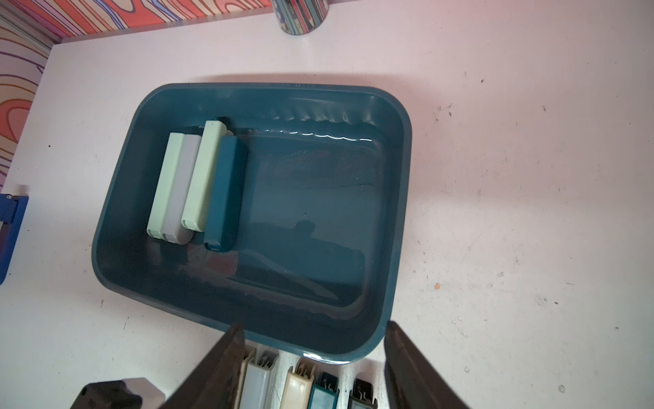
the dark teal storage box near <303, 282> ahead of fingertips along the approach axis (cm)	15
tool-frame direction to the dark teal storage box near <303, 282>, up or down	down
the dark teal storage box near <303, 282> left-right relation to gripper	left
